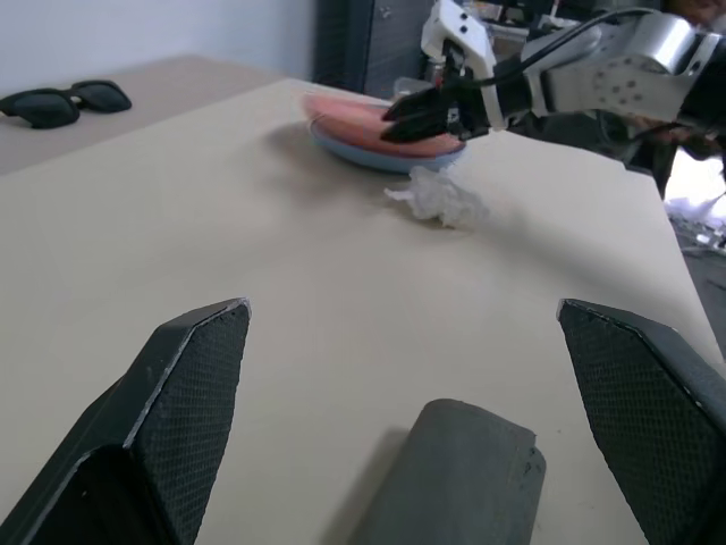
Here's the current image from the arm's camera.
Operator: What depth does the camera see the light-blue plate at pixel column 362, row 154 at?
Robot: 0.448 m
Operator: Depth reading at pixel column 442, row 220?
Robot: 0.397 m
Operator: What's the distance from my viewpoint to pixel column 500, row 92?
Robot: 0.371 m
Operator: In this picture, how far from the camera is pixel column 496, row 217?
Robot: 0.433 m
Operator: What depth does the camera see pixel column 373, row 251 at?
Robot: 0.360 m
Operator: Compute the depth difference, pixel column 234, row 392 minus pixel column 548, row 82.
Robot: -0.260 m
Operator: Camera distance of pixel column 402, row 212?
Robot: 0.415 m
